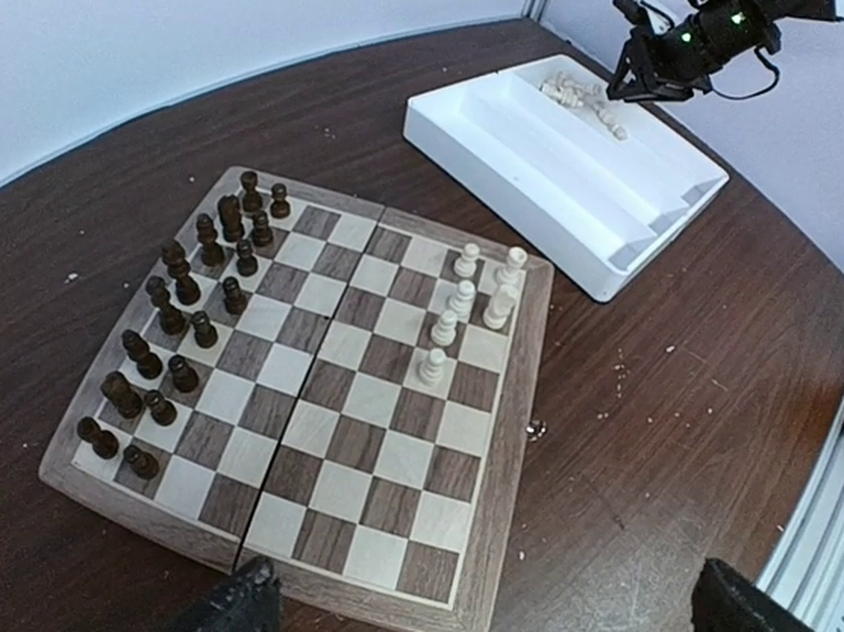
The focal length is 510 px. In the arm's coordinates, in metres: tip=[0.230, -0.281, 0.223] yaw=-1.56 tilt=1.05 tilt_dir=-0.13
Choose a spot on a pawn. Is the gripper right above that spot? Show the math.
Pawn: at (147, 361)
Going straight down, the gripper lands at: (403, 621)
Offset right in the image ≈ -0.173 m
Offset up in the image ≈ 0.123 m
Image right, in the arm's axes = (cos(yaw), sin(yaw)) = (cos(-1.56), sin(-1.56)) = (0.011, -1.000)
Image up, in the arm's axes = (-sin(yaw), cos(yaw)) = (1.000, 0.011)
Move = offset right · image right + offset up · image up = -0.173 · (0.011, -1.000) + 0.123 · (1.000, 0.011) = (0.121, 0.174) m
New position = tip + move = (0.230, -0.281) + (0.121, 0.174) = (0.351, -0.107) m
Length of the move = √(0.121² + 0.174²) = 0.212 m
Lined up (within 0.02 m)? 0.212 ≥ 0.02, so no
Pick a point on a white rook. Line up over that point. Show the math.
White rook: at (502, 303)
Going straight down, the gripper lands at: (403, 621)
Offset right in the image ≈ 0.047 m
Offset up in the image ≈ 0.202 m
Image right, in the arm's axes = (cos(yaw), sin(yaw)) = (cos(-1.56), sin(-1.56)) = (0.011, -1.000)
Image up, in the arm's axes = (-sin(yaw), cos(yaw)) = (1.000, 0.011)
Move = offset right · image right + offset up · image up = 0.047 · (0.011, -1.000) + 0.202 · (1.000, 0.011) = (0.203, -0.045) m
New position = tip + move = (0.230, -0.281) + (0.203, -0.045) = (0.433, -0.326) m
Length of the move = √(0.203² + (-0.045)²) = 0.208 m
Lined up already (within 0.02 m)? 0.208 ≥ 0.02, so no
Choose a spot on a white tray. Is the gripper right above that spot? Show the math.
White tray: at (599, 202)
Going straight down, the gripper lands at: (403, 621)
Offset right in the image ≈ 0.156 m
Offset up in the image ≈ 0.371 m
Image right, in the arm's axes = (cos(yaw), sin(yaw)) = (cos(-1.56), sin(-1.56)) = (0.011, -1.000)
Image up, in the arm's axes = (-sin(yaw), cos(yaw)) = (1.000, 0.011)
Move = offset right · image right + offset up · image up = 0.156 · (0.011, -1.000) + 0.371 · (1.000, 0.011) = (0.373, -0.152) m
New position = tip + move = (0.230, -0.281) + (0.373, -0.152) = (0.603, -0.433) m
Length of the move = √(0.373² + (-0.152)²) = 0.403 m
Lined up (within 0.02 m)? 0.403 ≥ 0.02, so no
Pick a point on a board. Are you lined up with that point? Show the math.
Board: at (312, 458)
Going straight down, the gripper lands at: (403, 621)
Offset right in the image ≈ -0.060 m
Offset up in the image ≈ 0.087 m
Image right, in the arm's axes = (cos(yaw), sin(yaw)) = (cos(-1.56), sin(-1.56)) = (0.011, -1.000)
Image up, in the arm's axes = (-sin(yaw), cos(yaw)) = (1.000, 0.011)
Move = offset right · image right + offset up · image up = -0.060 · (0.011, -1.000) + 0.087 · (1.000, 0.011) = (0.086, 0.061) m
New position = tip + move = (0.230, -0.281) + (0.086, 0.061) = (0.316, -0.220) m
Length of the move = √(0.086² + 0.061²) = 0.105 m
Lined up (within 0.02 m)? 0.105 ≥ 0.02, so no
